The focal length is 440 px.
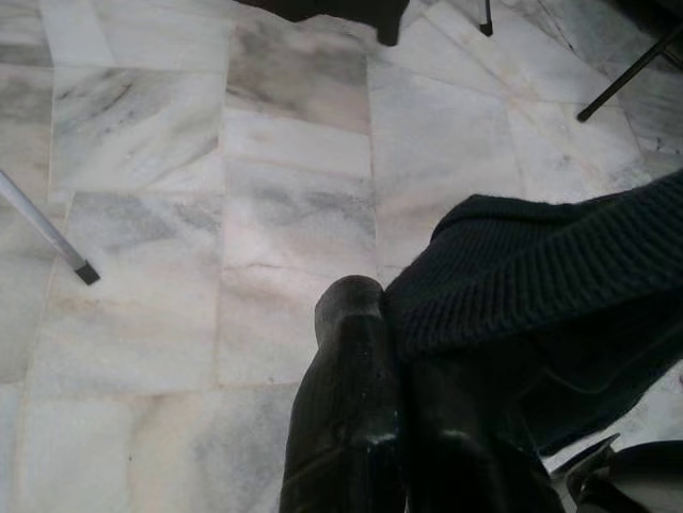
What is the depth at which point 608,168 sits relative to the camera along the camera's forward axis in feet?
3.16

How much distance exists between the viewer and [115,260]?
0.72m

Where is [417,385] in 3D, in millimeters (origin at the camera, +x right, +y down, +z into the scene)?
(10, 18, 61)

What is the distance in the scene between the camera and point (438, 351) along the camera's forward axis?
0.06m

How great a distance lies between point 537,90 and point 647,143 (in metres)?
0.28

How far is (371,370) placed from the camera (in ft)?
0.19

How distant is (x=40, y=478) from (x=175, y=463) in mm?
174

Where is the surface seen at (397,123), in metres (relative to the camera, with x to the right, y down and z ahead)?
(0.107, -0.284, 0.929)

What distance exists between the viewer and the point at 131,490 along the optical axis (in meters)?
0.59

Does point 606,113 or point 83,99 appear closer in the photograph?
point 83,99

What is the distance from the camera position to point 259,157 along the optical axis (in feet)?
2.79

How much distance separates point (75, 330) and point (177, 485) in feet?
0.92

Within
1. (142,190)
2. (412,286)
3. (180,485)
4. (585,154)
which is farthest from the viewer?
(585,154)

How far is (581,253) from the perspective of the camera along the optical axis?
6.1 cm

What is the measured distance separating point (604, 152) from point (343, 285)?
1.10 meters

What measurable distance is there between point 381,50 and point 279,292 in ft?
2.10

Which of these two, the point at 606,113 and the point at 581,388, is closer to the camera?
the point at 581,388

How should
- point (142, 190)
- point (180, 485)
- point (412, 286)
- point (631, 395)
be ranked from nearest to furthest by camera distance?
point (412, 286) → point (631, 395) → point (180, 485) → point (142, 190)

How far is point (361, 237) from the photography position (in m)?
0.81

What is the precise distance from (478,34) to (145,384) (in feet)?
3.54

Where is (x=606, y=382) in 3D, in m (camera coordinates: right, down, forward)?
(0.054, 0.026, 0.091)

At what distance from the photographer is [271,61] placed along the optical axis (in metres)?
0.96

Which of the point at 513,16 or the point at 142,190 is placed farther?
the point at 513,16
